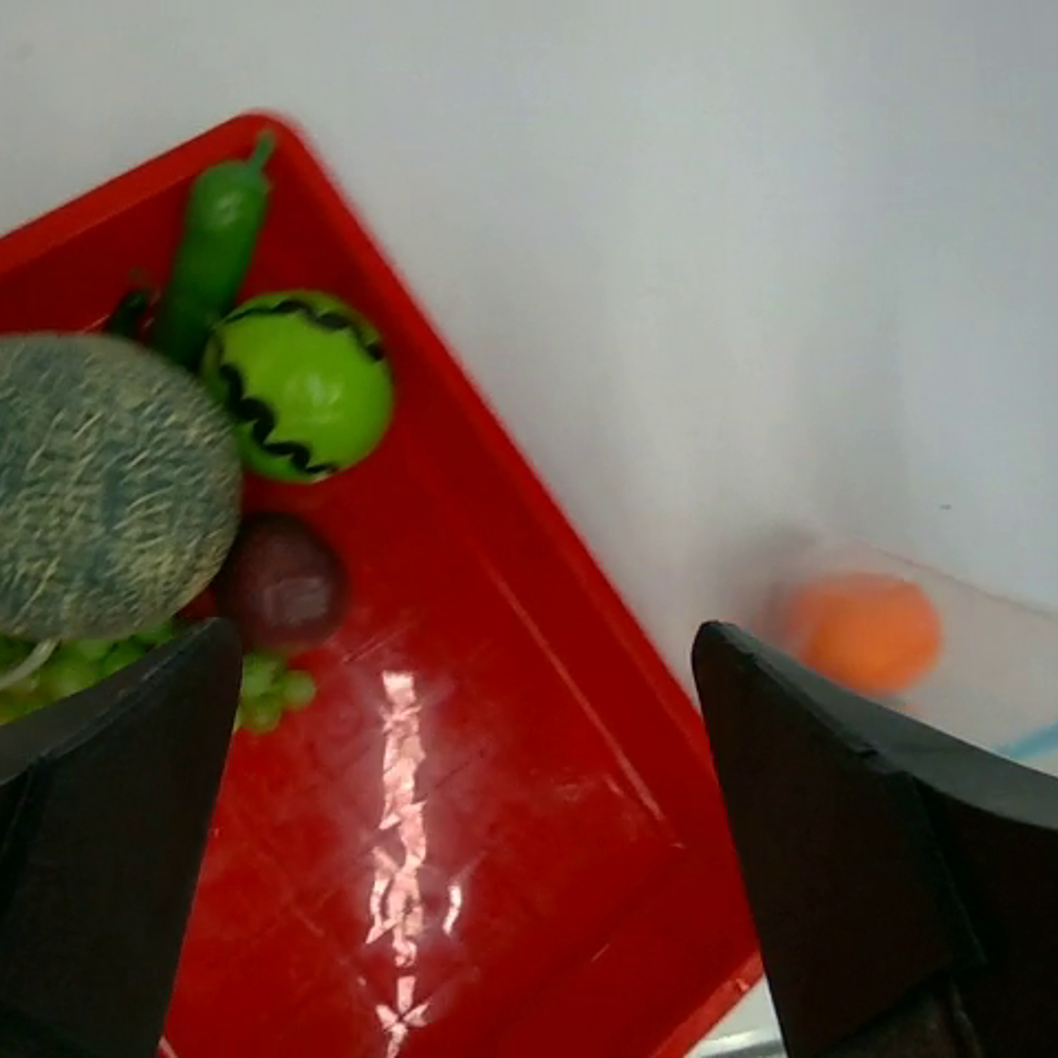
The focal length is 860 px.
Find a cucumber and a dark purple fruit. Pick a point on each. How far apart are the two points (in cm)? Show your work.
Cucumber: pixel (212, 243), depth ≈ 34.5 cm
Dark purple fruit: pixel (283, 578), depth ≈ 35.9 cm
Gap across the image ≈ 13.8 cm
Depth gap = 35.9 − 34.5 = 1.4 cm
Total distance = √(gap across the image² + depth gap²) = √(13.8² + 1.4²) = 13.9 cm
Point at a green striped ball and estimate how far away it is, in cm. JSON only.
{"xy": [300, 380], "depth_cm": 33.8}
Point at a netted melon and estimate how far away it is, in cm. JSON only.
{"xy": [62, 486], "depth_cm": 26.5}
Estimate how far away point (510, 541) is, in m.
0.422
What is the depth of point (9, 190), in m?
0.389
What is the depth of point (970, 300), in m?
0.533
